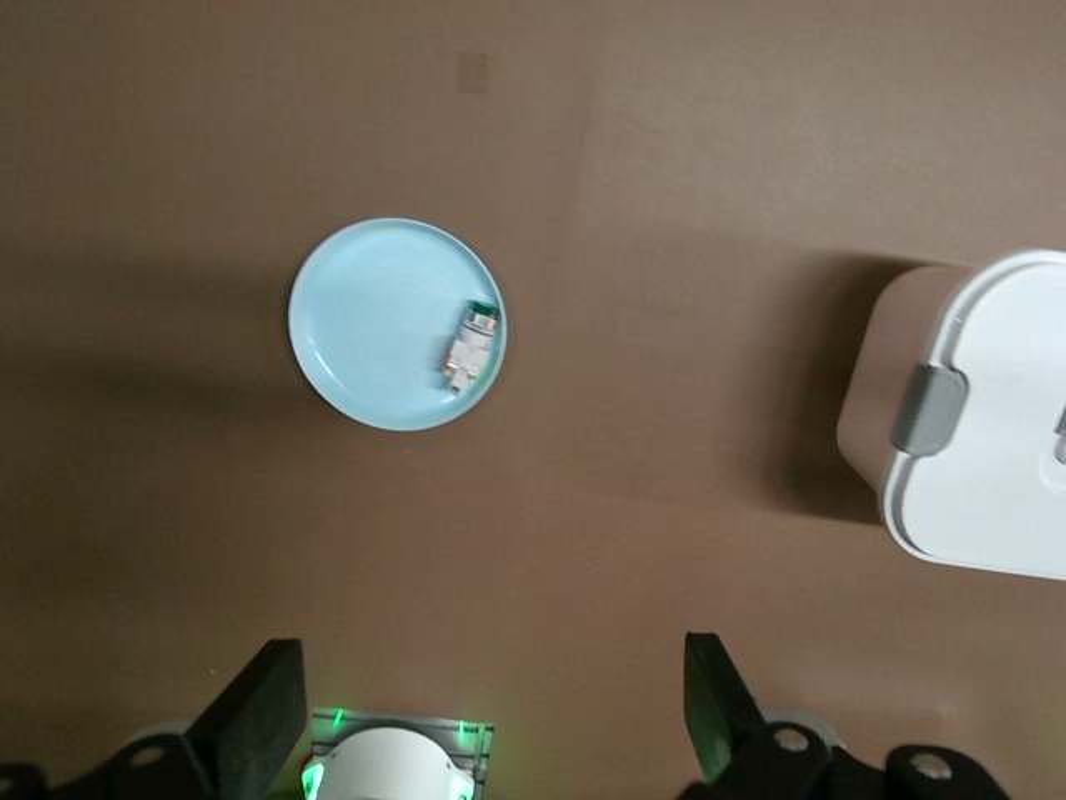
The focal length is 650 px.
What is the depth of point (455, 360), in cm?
54.5
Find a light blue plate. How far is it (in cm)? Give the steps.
Pixel: (383, 292)
Endpoints: (288, 324), (507, 324)
Span in pixels = 507 - 288 = 219 px
Real span: about 18.8 cm
Distance = focal length * real span / span in pixels = 650 * 18.8 / 219 = 55.8 cm
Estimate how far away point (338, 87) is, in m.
0.509
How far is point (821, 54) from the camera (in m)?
0.516
